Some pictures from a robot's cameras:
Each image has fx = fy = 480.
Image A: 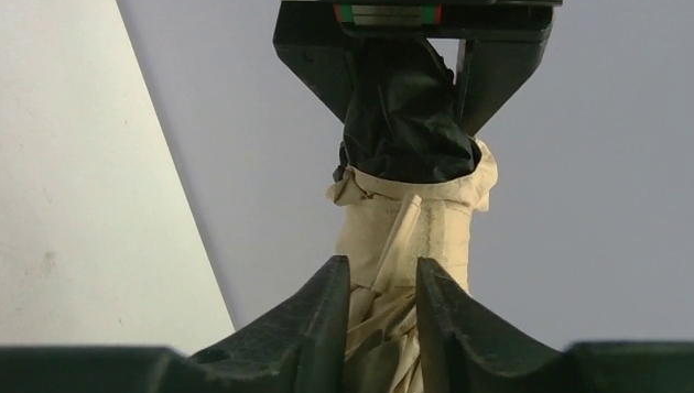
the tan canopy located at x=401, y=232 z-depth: 0.145 metres
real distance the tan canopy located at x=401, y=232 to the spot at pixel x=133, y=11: 0.692 metres
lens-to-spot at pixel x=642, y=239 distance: 0.558 metres
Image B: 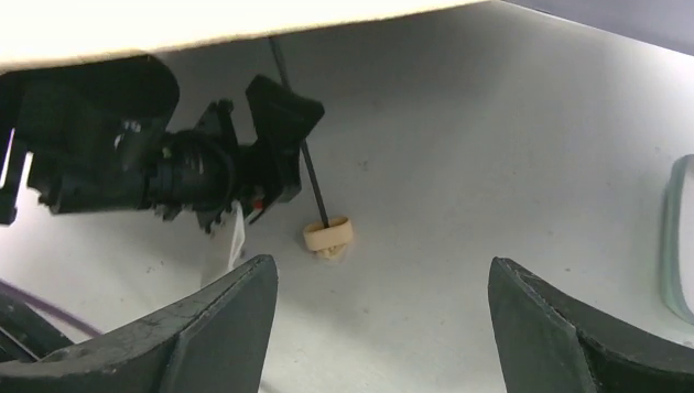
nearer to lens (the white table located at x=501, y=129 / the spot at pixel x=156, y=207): The spot at pixel x=156, y=207
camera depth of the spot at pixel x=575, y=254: 0.497 metres
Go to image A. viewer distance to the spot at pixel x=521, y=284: 0.613 metres
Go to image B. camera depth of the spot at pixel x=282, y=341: 0.514 metres
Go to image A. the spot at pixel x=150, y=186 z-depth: 0.646 metres
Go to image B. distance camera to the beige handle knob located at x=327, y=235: 0.560 metres
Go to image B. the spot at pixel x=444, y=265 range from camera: 0.521 metres
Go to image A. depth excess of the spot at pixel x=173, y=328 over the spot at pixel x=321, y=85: 0.442 metres
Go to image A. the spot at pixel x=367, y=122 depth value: 0.155 metres
